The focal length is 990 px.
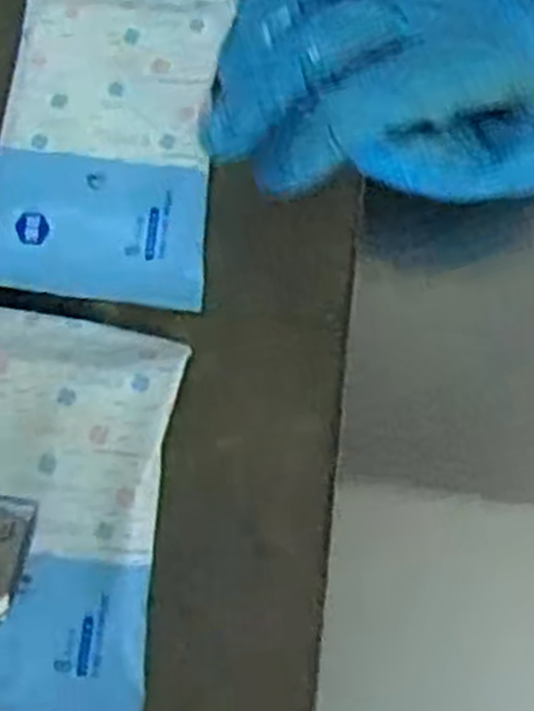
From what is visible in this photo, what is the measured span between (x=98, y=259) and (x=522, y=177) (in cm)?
15.4

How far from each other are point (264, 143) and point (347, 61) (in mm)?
41

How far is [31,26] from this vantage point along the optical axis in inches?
14.87

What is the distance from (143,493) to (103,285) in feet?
0.25

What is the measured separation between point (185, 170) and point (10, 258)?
0.07 metres

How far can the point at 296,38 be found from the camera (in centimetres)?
32.6

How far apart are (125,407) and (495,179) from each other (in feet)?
0.49

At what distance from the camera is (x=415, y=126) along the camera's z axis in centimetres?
31.8

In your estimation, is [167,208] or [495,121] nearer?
[495,121]

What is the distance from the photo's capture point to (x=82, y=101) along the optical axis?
36.8 centimetres

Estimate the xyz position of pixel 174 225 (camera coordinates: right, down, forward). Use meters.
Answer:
(-0.035, -0.049, 0.369)

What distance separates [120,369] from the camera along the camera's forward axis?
13.90 inches

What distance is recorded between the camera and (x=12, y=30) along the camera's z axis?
389mm

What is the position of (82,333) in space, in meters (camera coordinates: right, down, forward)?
(-0.067, -0.009, 0.359)

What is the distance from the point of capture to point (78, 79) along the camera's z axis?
0.37m

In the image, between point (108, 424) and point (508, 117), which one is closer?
point (508, 117)

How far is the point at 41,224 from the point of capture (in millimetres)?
363

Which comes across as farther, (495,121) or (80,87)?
(80,87)

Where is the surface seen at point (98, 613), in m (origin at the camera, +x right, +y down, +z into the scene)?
(-0.056, 0.083, 0.337)

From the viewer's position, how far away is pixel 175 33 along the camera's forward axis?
1.241 feet

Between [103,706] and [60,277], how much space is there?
14.6cm
